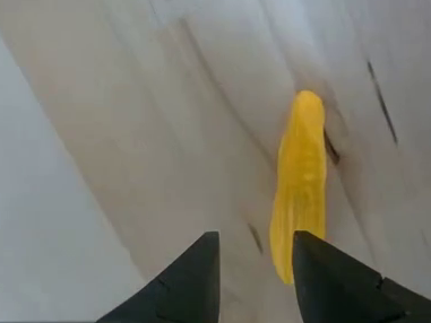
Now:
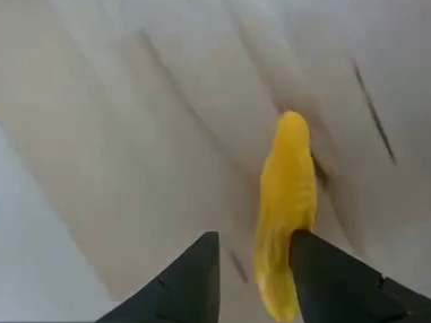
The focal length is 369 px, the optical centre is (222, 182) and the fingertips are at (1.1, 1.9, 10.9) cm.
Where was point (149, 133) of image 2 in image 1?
[181, 114]
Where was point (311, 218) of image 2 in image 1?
[321, 196]
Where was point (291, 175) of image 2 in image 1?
[304, 154]
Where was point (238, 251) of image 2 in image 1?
[256, 223]
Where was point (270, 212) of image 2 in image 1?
[285, 191]
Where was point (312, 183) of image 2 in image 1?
[323, 162]
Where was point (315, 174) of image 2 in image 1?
[326, 153]
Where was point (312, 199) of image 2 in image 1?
[322, 179]
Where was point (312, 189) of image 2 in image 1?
[322, 168]
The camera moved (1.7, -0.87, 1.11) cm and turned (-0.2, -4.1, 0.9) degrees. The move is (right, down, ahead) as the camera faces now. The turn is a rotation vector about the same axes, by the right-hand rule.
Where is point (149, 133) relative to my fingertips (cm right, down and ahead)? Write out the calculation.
In image 1: (181, 114)
Lens distortion: small
Corrected for the turn = (181, 114) rotated by (0.2, 4.1, -0.9) degrees = (206, 113)
Disparity in x = 206 - 149 = 57 px
Pixels from centre = 206 - 222 = -16 px
Depth = (focal length × move right - pixels from centre × move ahead) / disparity = (369 × 1.7 - (-16) × 1.11) / 57 = (627.3 - (-17.76)) / 57 = 645.06 / 57 = 11.3 cm
Right of the camera = (x - centre x) × depth / focal length = (149 - 222) × 11.3 / 369 = -2.2 cm
Down from the camera = (y - centre y) × depth / focal length = (133 - 182) × 11.3 / 369 = -1.5 cm
From the fingertips = (right, down, depth) - fingertips = (-2.2, -1.5, 11.3) - (1.1, 1.9, 10.9) = (-3.3, -3.4, 0.4) cm
Would closing now pinch that exact spot? no
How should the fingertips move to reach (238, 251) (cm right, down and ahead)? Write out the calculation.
In image 1: (256, 223)
Lens distortion: small
Corrected for the turn = (256, 223) rotated by (0.2, 4.1, -0.9) degrees = (283, 221)
Disparity in x = 283 - 238 = 45 px
Pixels from centre = 283 - 222 = 61 px
Depth = (focal length × move right - pixels from centre × move ahead) / disparity = (369 × 1.7 - 61 × 1.11) / 45 = (627.3 - 67.71) / 45 = 559.59 / 45 = 12.4 cm
Right of the camera = (x - centre x) × depth / focal length = (238 - 222) × 12.4 / 369 = 0.5 cm
Down from the camera = (y - centre y) × depth / focal length = (251 - 182) × 12.4 / 369 = 2.3 cm
From the fingertips = (right, down, depth) - fingertips = (0.5, 2.3, 12.4) - (1.1, 1.9, 10.9) = (-0.6, 0.4, 1.5) cm
Would closing now pinch that exact spot? maybe
